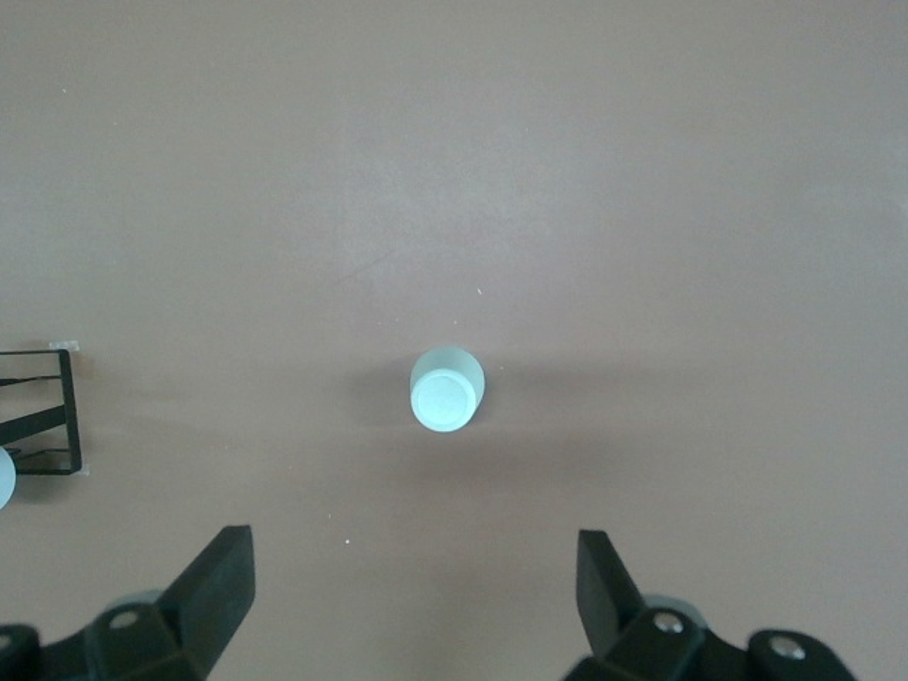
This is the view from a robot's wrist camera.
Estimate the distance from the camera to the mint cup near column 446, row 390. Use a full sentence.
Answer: The mint cup near column 446, row 390 lies at roughly 47.4 cm from the camera.
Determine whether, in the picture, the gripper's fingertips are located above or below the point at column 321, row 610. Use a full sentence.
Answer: In the picture, the gripper's fingertips are above the point at column 321, row 610.
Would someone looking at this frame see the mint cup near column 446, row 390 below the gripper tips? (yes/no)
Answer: No.
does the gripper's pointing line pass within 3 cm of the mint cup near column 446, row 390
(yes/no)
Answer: Yes
